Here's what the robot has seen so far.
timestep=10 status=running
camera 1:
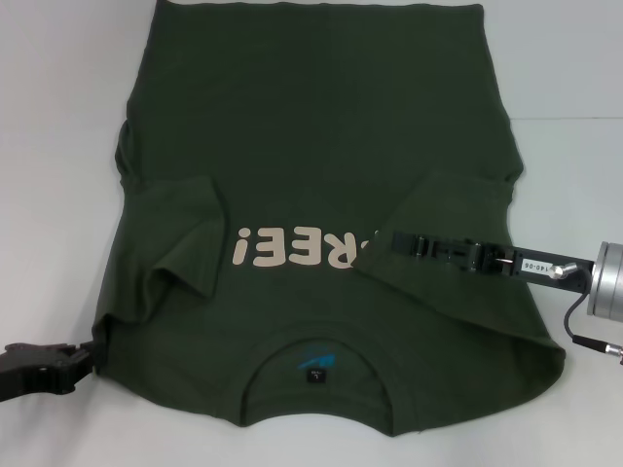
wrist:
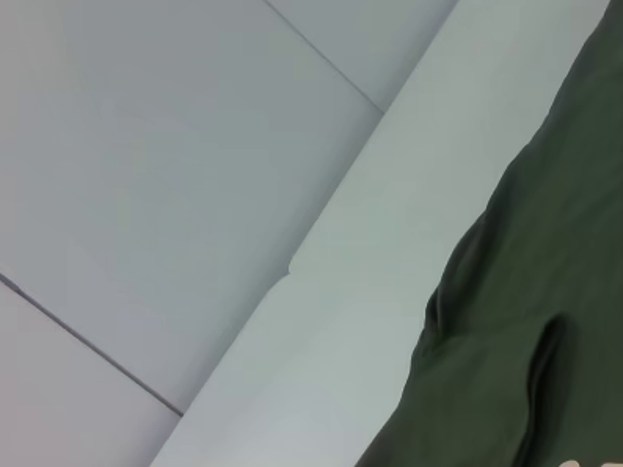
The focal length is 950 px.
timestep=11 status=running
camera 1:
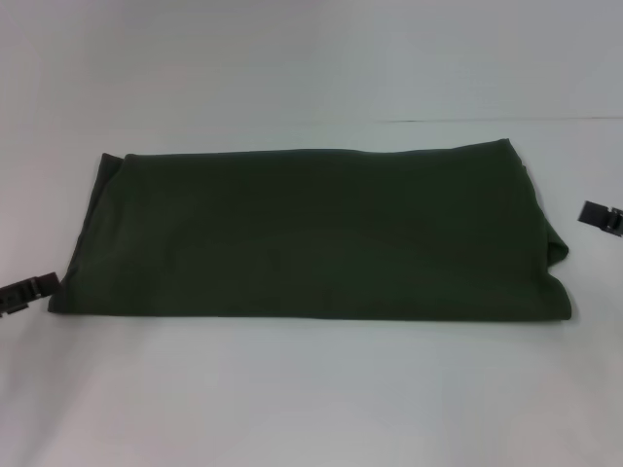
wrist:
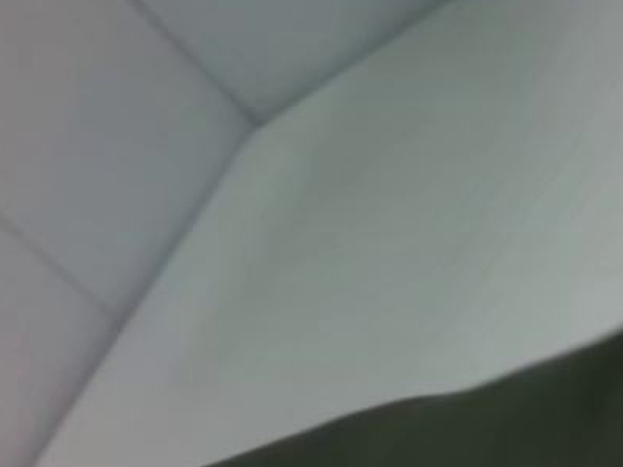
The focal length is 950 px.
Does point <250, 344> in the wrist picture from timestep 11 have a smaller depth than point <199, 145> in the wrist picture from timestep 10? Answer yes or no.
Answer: yes
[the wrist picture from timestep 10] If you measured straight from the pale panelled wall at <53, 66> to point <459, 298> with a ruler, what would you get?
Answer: 47.2 centimetres
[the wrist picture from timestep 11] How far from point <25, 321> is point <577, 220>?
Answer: 70.4 centimetres
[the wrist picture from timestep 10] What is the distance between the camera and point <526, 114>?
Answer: 69.5 centimetres
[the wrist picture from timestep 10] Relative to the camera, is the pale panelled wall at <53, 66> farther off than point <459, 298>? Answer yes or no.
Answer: yes
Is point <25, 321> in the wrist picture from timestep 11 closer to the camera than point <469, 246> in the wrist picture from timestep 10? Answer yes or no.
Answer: no
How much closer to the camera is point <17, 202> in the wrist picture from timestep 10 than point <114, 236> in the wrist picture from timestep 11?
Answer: 32.6 centimetres
